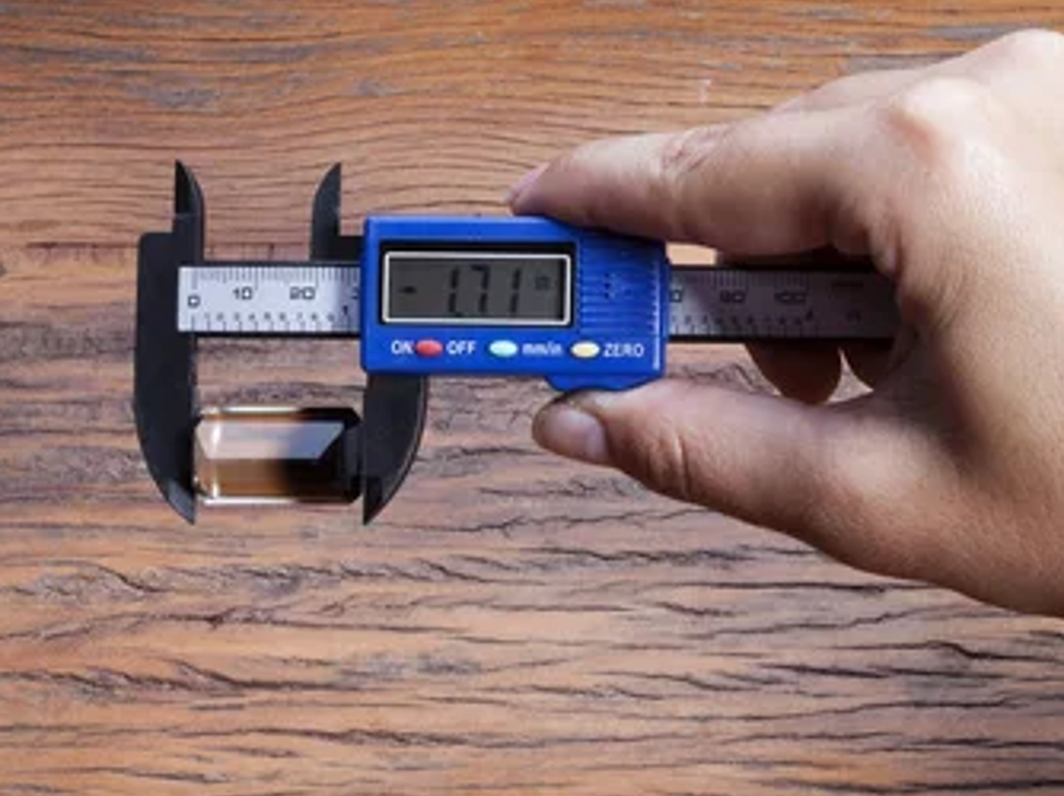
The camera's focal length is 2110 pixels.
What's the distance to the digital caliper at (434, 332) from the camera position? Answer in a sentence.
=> The digital caliper at (434, 332) appears at a camera distance of 0.351 m.
